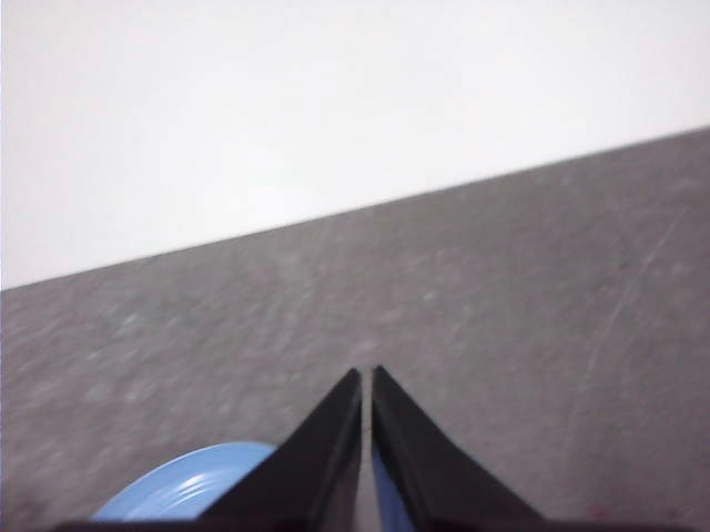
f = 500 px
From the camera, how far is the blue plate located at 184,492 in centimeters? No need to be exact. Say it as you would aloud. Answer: Thirty-eight centimetres.
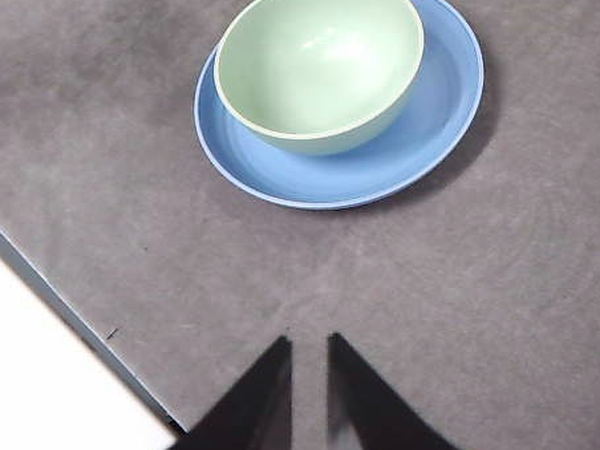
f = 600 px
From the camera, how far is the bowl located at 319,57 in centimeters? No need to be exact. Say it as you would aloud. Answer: Forty-three centimetres.
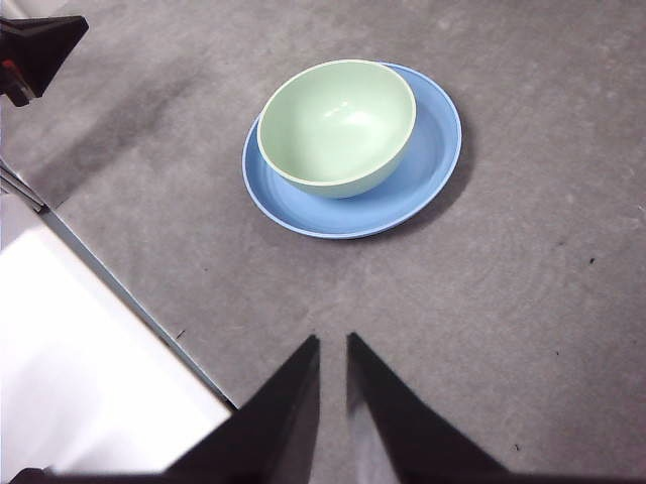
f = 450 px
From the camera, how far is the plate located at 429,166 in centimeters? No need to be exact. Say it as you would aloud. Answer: Forty centimetres.
